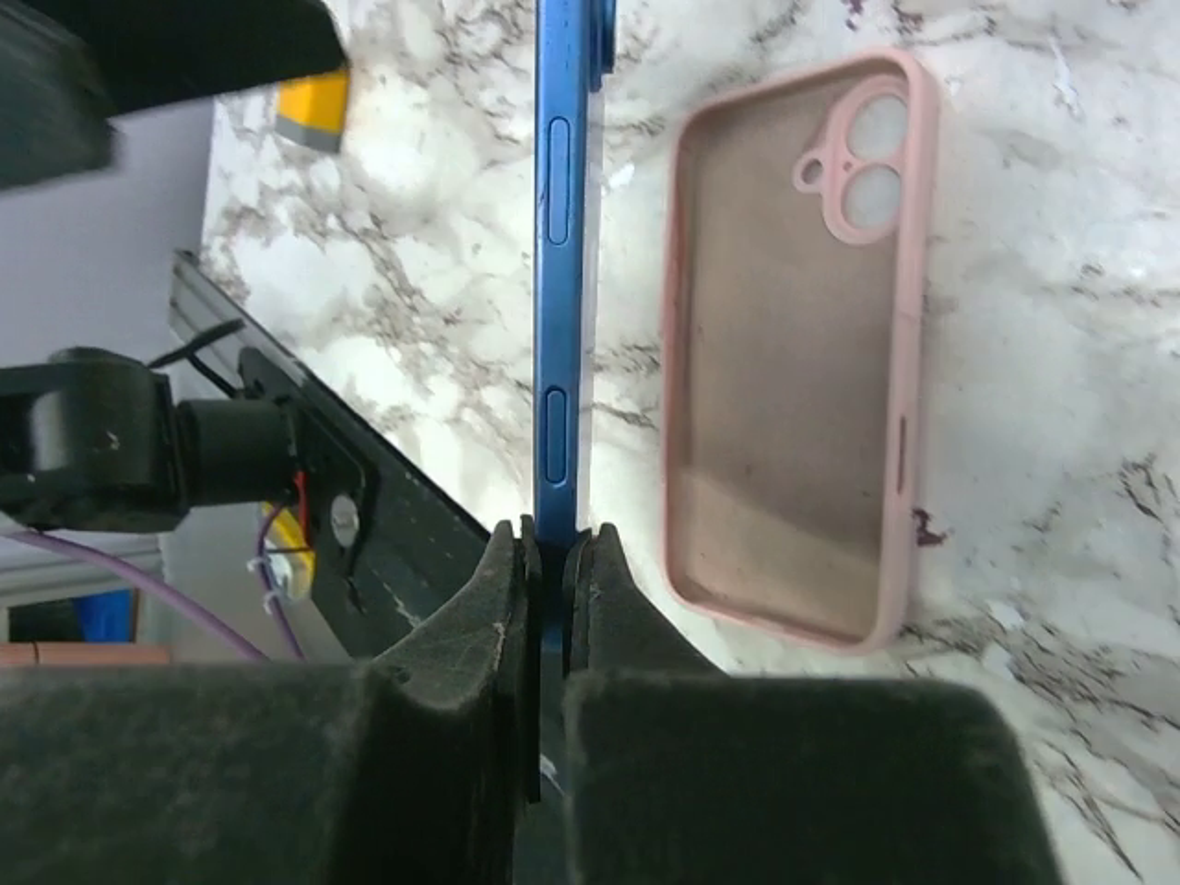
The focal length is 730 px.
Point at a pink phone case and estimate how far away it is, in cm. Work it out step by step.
Location: (793, 295)
Edges: (777, 631), (808, 71)
Size in pixels = sqrt((808 - 777)^2 + (631 - 71)^2) = 561 px
True size: about 15.6 cm
Depth = focal length * true size / size in pixels = 730 * 15.6 / 561 = 20.3 cm
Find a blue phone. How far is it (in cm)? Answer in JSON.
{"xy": [576, 28], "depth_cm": 10.0}
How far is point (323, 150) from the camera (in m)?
0.399
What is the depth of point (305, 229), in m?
0.433
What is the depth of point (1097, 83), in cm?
15.0
